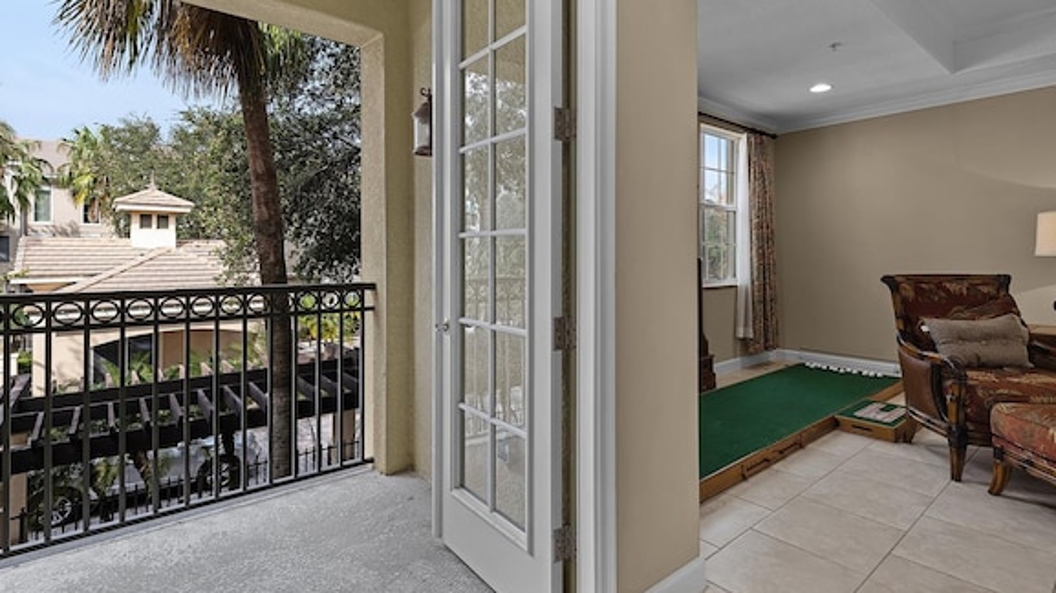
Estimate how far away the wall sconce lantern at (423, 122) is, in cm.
237.3
